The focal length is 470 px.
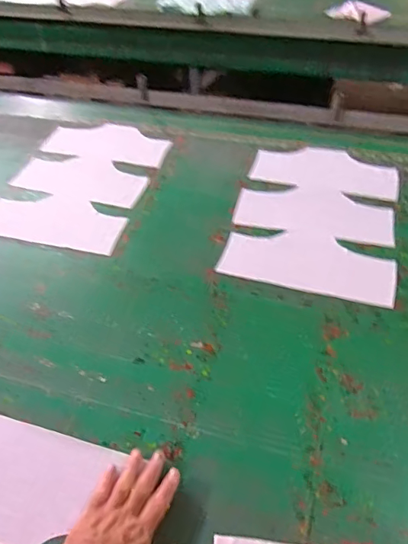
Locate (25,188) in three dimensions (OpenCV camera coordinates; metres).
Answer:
(-0.431, -0.200, 1.135)

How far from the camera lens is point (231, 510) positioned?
595mm

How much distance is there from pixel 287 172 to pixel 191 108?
1.437ft

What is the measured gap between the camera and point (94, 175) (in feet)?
3.731

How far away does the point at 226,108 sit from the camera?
4.555 feet

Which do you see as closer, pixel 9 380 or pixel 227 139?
pixel 9 380

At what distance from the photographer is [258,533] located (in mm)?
581

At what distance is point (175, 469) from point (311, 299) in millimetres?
385

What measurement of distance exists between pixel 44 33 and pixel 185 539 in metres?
2.089

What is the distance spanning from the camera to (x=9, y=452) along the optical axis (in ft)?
2.130

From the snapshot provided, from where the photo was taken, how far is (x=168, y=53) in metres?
1.976

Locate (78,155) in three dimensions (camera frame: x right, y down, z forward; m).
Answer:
(-0.327, -0.300, 1.229)

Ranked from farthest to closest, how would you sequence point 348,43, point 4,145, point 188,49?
1. point 188,49
2. point 348,43
3. point 4,145

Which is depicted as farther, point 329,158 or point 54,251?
point 329,158

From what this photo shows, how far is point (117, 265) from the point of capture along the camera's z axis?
0.920 m

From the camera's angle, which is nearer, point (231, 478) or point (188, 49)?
point (231, 478)

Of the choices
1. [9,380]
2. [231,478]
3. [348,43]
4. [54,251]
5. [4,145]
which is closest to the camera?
[231,478]

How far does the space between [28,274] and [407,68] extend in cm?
165.2

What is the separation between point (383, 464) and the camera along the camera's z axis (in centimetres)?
63.4

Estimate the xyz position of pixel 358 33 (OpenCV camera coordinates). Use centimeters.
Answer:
(52.6, -81.4, 168.8)

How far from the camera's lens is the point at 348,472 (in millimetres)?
630

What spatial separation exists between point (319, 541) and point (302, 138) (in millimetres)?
960

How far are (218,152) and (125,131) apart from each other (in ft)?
0.878
